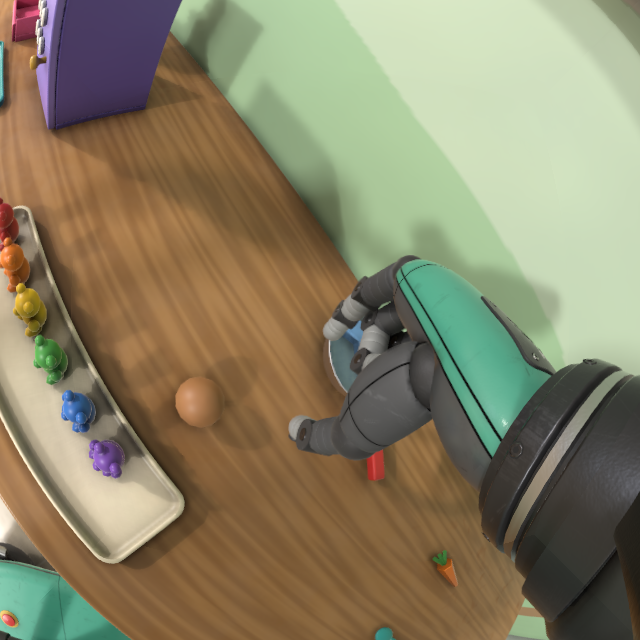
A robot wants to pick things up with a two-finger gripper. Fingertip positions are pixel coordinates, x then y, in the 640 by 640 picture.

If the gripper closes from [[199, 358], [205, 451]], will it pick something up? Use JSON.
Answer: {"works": true}

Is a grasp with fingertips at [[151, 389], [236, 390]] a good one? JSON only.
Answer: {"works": true}

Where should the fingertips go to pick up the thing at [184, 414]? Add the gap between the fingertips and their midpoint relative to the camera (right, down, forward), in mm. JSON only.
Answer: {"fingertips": [[180, 369], [211, 438]], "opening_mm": 60, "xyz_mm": [-99, 67, 234]}

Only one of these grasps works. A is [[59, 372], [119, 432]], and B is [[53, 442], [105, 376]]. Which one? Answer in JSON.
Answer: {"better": "B", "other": "blocked"}

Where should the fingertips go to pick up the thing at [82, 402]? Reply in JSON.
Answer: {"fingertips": [[71, 438], [91, 382]]}

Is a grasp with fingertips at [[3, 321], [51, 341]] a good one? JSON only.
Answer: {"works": false, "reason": "blocked"}

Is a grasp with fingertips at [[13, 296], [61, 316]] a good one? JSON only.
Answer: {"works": true}

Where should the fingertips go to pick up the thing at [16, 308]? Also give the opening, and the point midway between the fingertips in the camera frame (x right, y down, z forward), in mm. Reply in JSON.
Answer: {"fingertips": [[11, 310], [55, 322]], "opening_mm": 42, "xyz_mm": [-213, -3, 168]}

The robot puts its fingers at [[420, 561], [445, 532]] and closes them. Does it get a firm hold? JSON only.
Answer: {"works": false, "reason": "slips"}

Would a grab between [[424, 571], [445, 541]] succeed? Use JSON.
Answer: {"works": true}

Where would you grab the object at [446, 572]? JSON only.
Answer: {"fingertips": [[431, 586], [454, 557]]}

